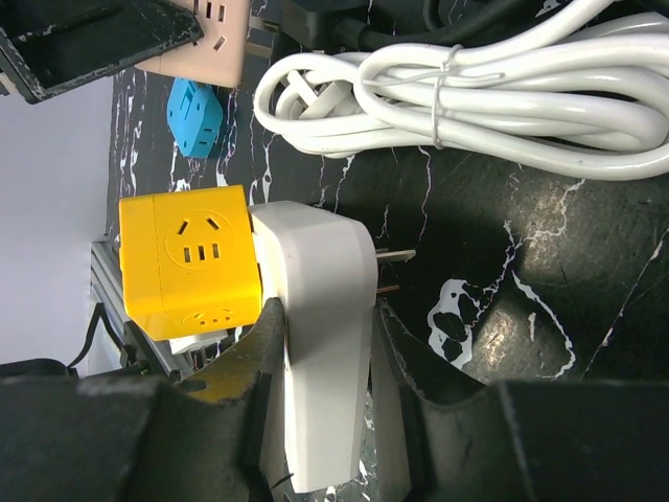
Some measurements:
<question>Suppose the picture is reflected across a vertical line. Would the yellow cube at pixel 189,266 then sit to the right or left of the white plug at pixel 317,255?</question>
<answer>right</answer>
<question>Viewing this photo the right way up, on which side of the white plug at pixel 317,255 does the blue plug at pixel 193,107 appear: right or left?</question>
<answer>left</answer>
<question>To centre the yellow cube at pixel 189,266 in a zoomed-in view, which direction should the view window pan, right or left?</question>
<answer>left</answer>
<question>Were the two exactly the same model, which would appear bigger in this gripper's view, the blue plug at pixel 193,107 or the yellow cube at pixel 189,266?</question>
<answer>the yellow cube</answer>
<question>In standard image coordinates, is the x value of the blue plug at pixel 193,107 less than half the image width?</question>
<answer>yes</answer>
